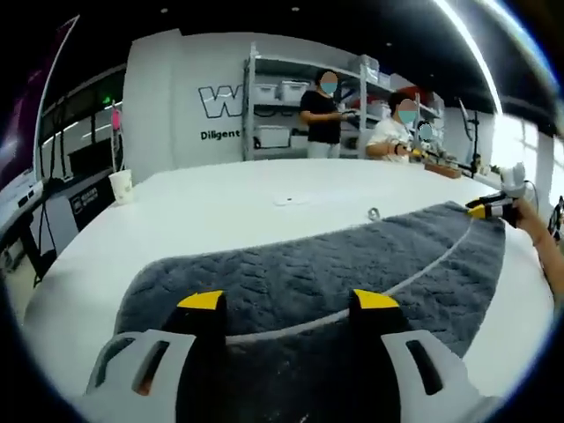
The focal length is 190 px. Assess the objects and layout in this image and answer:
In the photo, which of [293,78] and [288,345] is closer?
[288,345]

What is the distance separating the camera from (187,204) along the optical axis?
1.188 ft

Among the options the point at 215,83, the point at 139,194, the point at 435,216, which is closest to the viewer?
the point at 435,216

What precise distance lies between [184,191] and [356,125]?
10.220 ft

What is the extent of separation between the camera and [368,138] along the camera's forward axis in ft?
4.975

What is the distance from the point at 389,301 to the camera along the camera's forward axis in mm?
88

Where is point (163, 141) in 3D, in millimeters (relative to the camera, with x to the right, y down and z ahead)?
(-1509, -857, 1822)

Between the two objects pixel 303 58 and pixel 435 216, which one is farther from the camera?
pixel 303 58

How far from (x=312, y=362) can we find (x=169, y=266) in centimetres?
17.1

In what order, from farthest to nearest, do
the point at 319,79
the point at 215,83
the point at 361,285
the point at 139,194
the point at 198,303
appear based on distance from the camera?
the point at 215,83
the point at 319,79
the point at 139,194
the point at 361,285
the point at 198,303

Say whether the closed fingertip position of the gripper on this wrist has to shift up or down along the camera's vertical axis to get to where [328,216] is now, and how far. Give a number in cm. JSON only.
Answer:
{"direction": "up", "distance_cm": 4.2}

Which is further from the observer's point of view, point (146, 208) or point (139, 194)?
point (139, 194)

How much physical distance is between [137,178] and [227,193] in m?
2.267

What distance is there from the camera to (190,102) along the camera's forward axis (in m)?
1.917

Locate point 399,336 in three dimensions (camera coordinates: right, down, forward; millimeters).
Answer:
(49, 54, 57)

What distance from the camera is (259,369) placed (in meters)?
0.085

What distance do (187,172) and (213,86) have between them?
2027 millimetres

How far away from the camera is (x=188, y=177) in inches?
23.72

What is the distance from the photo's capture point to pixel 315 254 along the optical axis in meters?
0.209

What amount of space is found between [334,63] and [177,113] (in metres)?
2.545

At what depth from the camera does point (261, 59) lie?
153.1cm

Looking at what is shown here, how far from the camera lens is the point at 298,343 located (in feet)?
0.347

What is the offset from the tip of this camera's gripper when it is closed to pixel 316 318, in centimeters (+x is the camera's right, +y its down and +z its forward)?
(2.6, 3.3, 0.2)

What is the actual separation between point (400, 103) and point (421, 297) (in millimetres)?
1657

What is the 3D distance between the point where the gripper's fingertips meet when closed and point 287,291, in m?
0.036

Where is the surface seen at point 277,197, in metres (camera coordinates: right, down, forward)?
(-0.019, -0.028, 0.393)

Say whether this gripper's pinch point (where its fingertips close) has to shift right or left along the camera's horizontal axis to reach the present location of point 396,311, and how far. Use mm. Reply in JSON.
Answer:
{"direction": "right", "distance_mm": 62}
